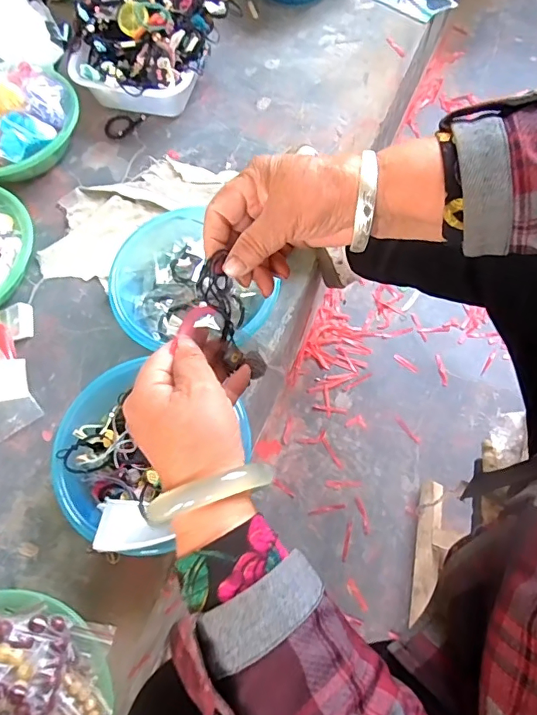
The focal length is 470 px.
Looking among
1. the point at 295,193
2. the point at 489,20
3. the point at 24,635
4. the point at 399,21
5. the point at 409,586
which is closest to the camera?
the point at 295,193

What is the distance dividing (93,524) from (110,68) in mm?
697

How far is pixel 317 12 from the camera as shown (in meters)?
0.940

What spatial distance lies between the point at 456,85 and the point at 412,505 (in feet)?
3.344

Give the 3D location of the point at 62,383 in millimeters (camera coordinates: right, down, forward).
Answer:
(-287, 36, 676)

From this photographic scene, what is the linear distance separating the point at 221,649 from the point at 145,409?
0.423 ft

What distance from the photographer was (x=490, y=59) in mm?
1143

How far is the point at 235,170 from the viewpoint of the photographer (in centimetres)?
79.3

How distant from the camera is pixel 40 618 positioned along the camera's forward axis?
49.1 cm

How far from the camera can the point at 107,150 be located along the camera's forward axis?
82.6 centimetres

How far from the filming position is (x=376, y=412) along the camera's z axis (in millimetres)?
821

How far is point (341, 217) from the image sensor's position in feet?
0.944

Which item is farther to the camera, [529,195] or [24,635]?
[24,635]

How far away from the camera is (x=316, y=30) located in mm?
925

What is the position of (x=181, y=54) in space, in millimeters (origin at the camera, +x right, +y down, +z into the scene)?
(-143, -505, 769)

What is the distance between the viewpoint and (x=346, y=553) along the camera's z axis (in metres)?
0.744

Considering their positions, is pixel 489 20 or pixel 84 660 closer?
pixel 84 660

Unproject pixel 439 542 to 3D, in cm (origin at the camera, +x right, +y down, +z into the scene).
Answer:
(26.4, 28.3, 70.9)

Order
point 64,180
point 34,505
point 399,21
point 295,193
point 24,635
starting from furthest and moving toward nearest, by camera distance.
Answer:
point 399,21 → point 64,180 → point 34,505 → point 24,635 → point 295,193

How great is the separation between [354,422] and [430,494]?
16.9 centimetres

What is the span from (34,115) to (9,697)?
756 millimetres

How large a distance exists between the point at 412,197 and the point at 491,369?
631 millimetres

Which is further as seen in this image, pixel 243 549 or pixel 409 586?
pixel 409 586
